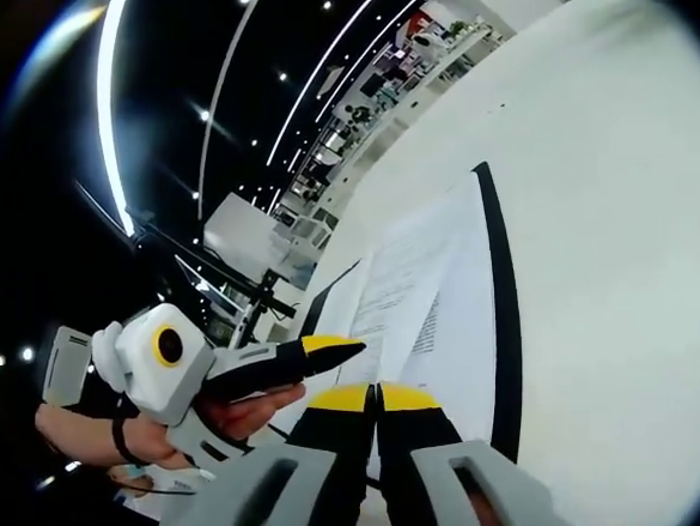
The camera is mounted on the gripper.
(1) Which is closer to where the photo was taken from, pixel (527, 300) or pixel (505, 437)?
[1] pixel (505, 437)
[2] pixel (527, 300)
Solution: 1
(2) Determine whether pixel (499, 122) is positioned farther from the camera than pixel (511, 261).
[1] No
[2] Yes
Solution: 2
(3) the camera and pixel (220, 205) less than 900 centimeters apart?
[1] No
[2] Yes
Solution: 2
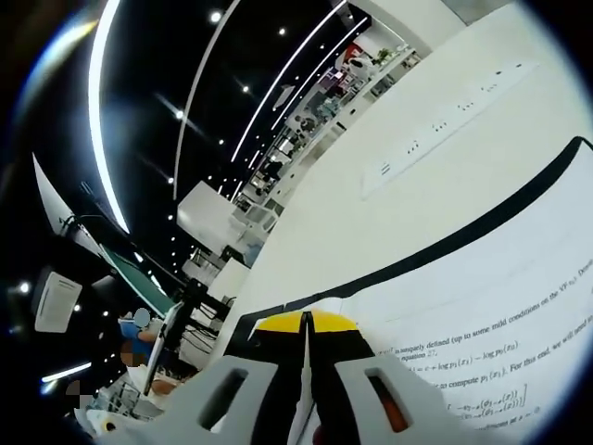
(4) Which is closer to where the photo was taken from, pixel (313, 188) or pixel (224, 247)?
[1] pixel (313, 188)
[2] pixel (224, 247)
Solution: 1
(5) Determine whether pixel (340, 335) is positioned farther from the camera than pixel (380, 196).
[1] Yes
[2] No
Solution: 2
(6) the camera and pixel (449, 290) less than 3.5 centimeters apart?
[1] No
[2] Yes
Solution: 1
